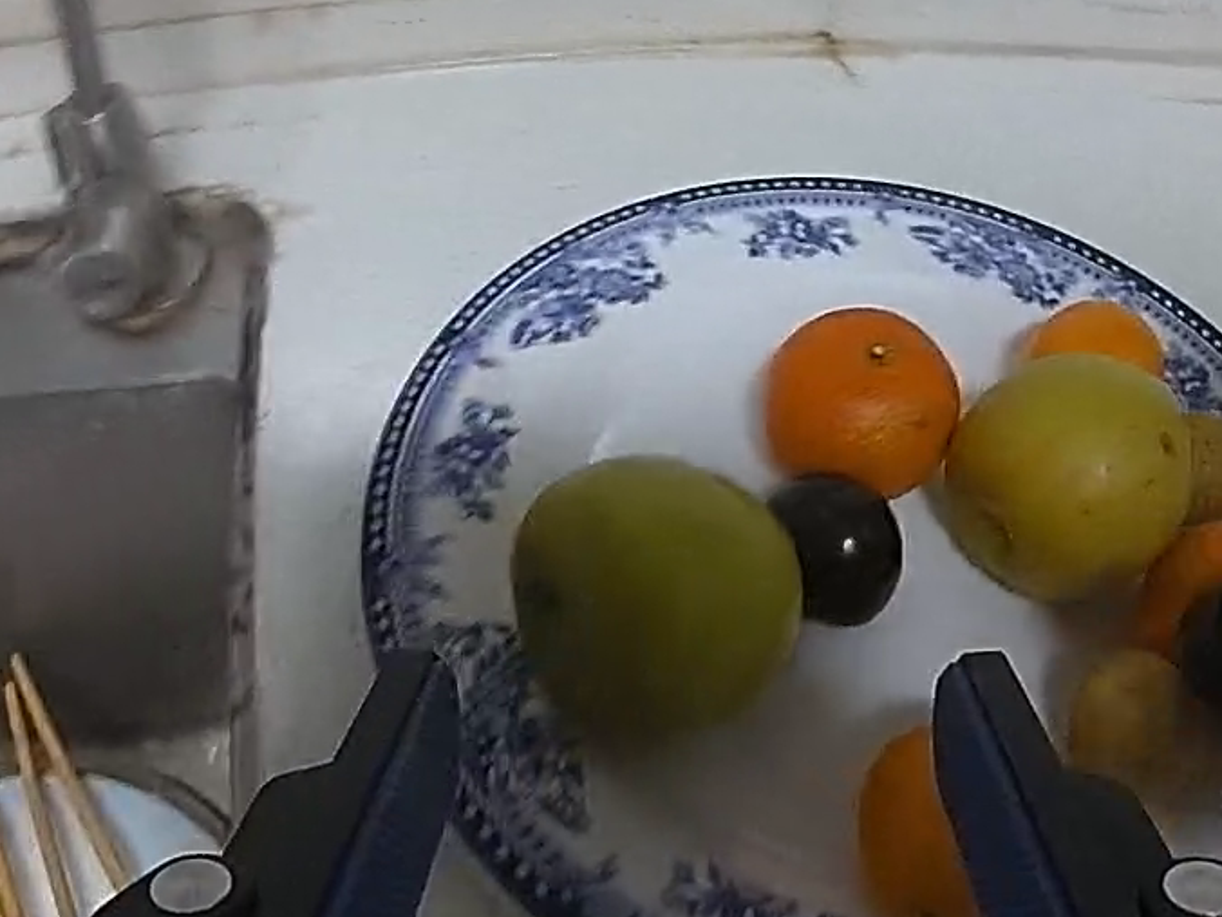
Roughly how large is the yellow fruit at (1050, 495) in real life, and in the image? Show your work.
Actual size ≈ 5.0 cm
Edge pixels: (985, 572), (1152, 377)
Size in the image = √((1152 − 985)² + (572 − 377)²) = 257 px
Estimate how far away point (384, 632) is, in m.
0.19
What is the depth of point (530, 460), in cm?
22.5
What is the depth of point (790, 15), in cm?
35.5
